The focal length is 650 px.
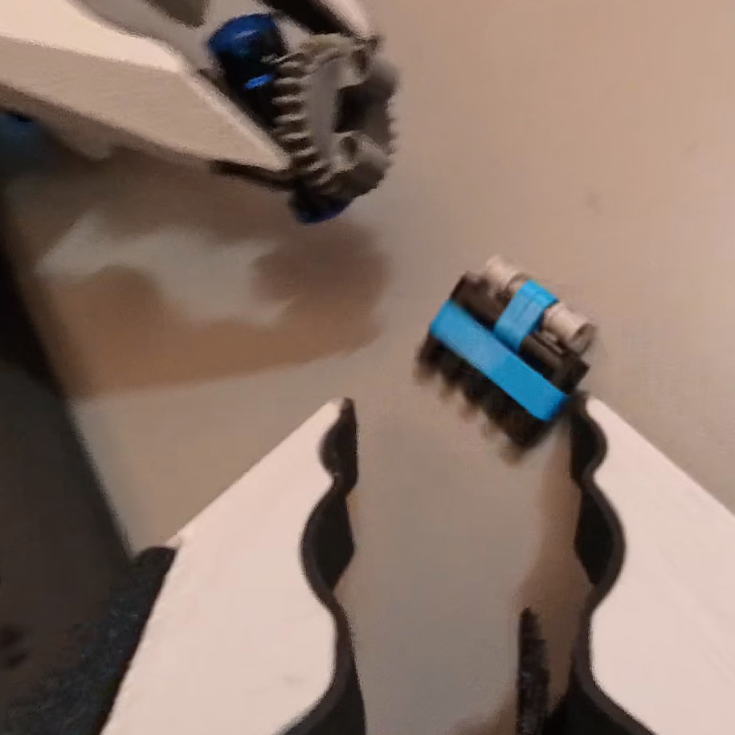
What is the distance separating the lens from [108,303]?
22.3cm

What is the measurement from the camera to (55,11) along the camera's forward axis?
132 mm

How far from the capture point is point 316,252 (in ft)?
0.644

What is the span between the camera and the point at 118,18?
260 millimetres

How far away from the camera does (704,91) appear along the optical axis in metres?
0.163

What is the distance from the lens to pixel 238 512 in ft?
0.329

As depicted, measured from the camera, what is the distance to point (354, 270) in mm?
189

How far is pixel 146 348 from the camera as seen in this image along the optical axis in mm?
211

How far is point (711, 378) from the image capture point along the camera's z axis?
13.9 centimetres
